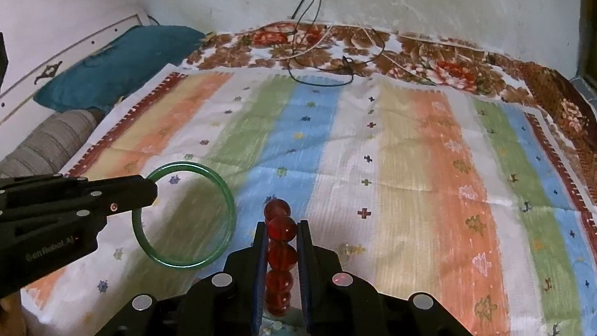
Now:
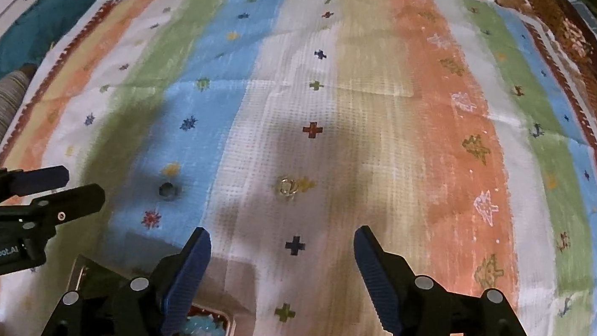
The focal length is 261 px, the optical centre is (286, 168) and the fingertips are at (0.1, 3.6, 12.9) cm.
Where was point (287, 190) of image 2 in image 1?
[348, 252]
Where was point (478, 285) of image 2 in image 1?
[477, 316]
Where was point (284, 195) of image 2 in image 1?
[346, 255]
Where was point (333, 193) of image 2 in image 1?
[378, 256]
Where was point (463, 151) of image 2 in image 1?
[466, 228]
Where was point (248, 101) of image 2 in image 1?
[317, 190]
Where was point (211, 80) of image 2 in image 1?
[288, 170]
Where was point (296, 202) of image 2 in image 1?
[353, 260]
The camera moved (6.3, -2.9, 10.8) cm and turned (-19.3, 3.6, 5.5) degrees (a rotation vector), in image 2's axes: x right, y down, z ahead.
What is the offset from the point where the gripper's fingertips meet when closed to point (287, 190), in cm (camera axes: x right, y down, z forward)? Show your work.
Match in image 1: (348, 252)
Lens distortion: too large to triangulate
Estimated depth ~ 23.1 cm
Right of the camera = (x - centre x) * depth / focal length = (287 - 286) * 23.1 / 261 = 0.1 cm
Down from the camera = (y - centre y) * depth / focal length = (190 - 168) * 23.1 / 261 = 1.9 cm
From the fingertips = (right, down, depth) - fingertips = (0.1, 1.9, 23.1) - (0.1, 3.6, 12.9) = (0.0, -1.7, 10.2) cm
Between the fingers? no
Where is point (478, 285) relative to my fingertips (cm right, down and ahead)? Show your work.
Match in image 1: (477, 316)
Lens distortion: too large to triangulate
Estimated depth ~ 17.1 cm
Right of the camera ~ 17.5 cm
Down from the camera ~ 10.6 cm
From the fingertips = (right, down, depth) - fingertips = (17.5, 10.6, 17.1) - (0.1, 3.6, 12.9) = (17.4, 7.0, 4.2) cm
Between the fingers? no
